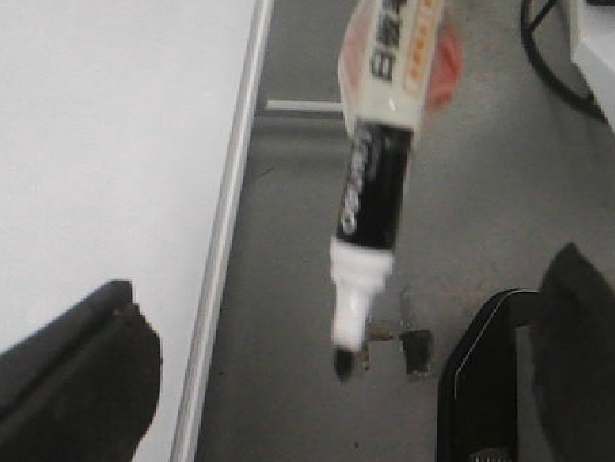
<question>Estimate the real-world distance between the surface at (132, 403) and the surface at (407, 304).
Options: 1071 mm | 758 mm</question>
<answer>1071 mm</answer>
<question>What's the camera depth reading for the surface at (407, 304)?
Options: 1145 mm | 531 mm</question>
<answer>1145 mm</answer>
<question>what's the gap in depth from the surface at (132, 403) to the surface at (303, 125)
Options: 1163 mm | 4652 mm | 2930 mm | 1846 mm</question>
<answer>1163 mm</answer>
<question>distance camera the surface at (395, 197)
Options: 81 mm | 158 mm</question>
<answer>158 mm</answer>
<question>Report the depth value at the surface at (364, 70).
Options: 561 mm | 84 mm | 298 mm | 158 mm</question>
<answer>158 mm</answer>
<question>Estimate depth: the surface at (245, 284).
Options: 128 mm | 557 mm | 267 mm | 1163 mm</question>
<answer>1163 mm</answer>
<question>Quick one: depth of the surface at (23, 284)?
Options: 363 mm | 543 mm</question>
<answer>363 mm</answer>
